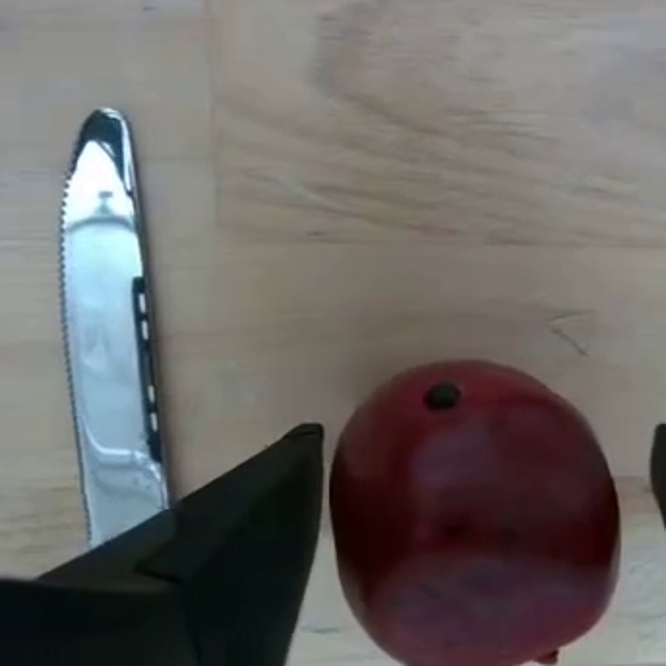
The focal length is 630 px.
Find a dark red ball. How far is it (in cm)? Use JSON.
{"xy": [473, 510], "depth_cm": 8.7}
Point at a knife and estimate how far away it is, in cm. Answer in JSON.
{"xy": [119, 332], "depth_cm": 11.6}
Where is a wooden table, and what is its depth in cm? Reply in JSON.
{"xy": [616, 157], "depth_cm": 11.1}
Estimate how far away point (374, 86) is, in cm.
10.6
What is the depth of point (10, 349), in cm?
11.7
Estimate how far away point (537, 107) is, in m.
0.11
